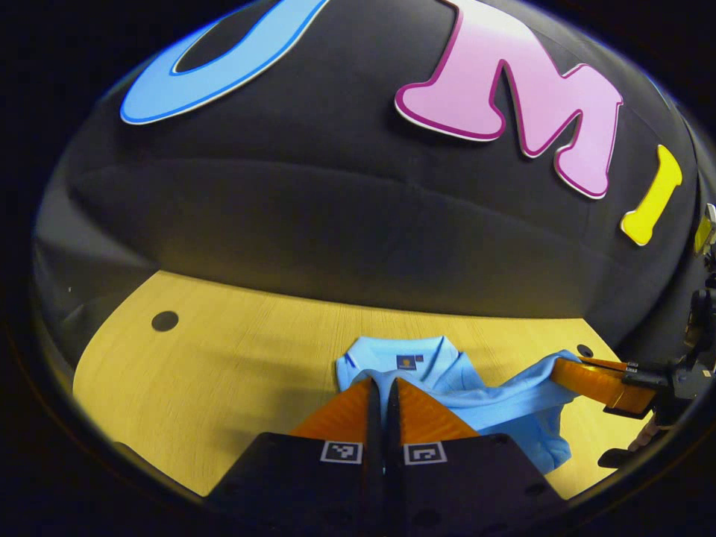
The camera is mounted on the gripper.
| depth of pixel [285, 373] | 261 millimeters. |
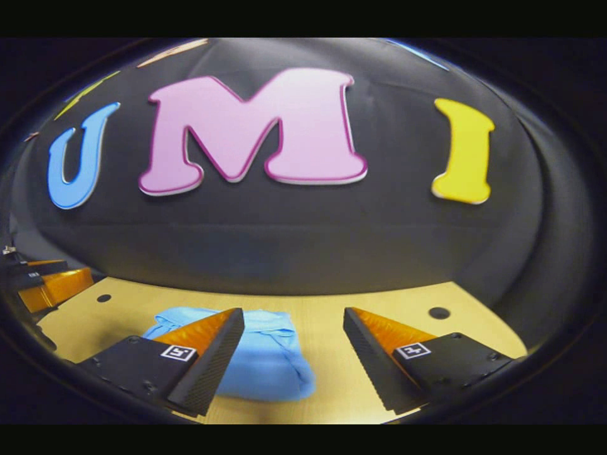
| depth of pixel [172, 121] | 200 millimeters. |
